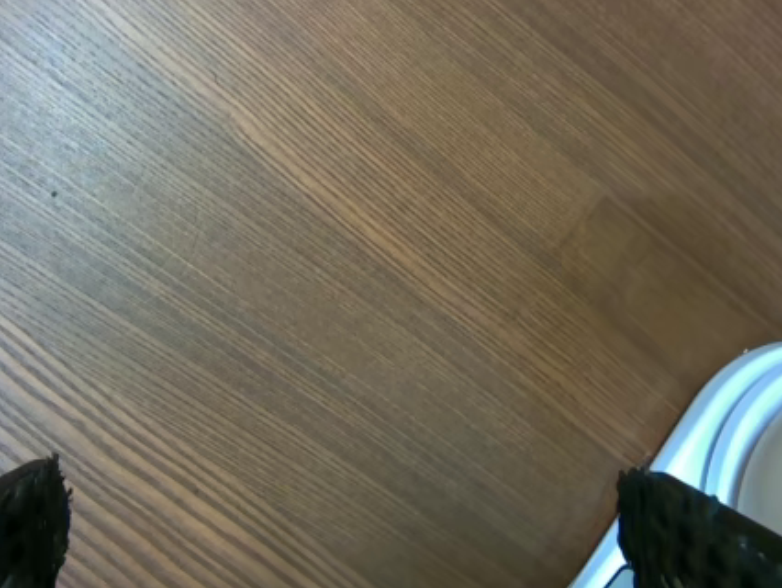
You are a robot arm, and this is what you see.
Give the lateral move that would center the gripper on the scale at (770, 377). (Unit: centimeters)
right: 19.8

Tool tip moves 10cm along its heading. Still short of the scale afterwards? True or false?
True

